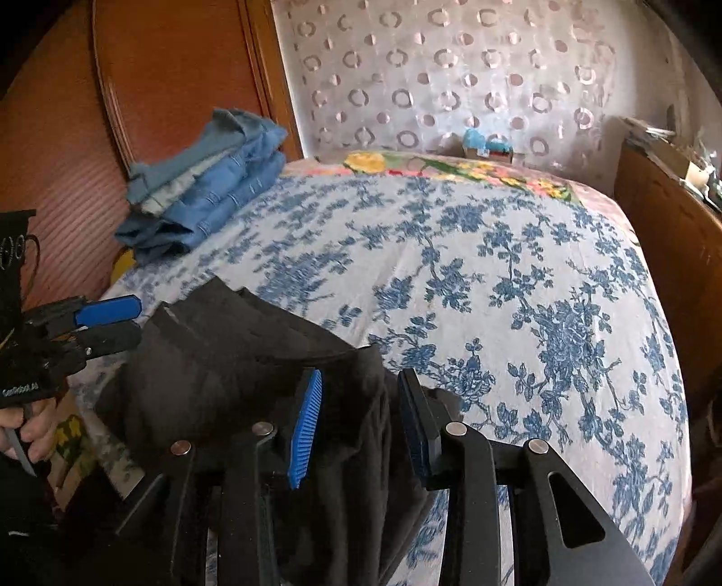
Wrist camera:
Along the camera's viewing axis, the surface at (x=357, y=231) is 35 cm out.
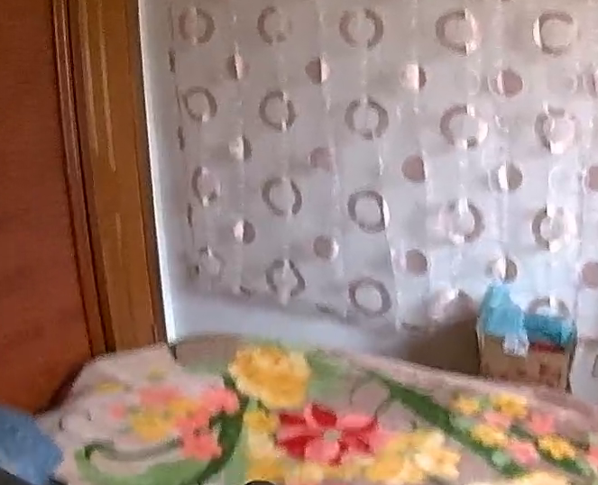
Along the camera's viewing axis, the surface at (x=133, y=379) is 111 cm out.
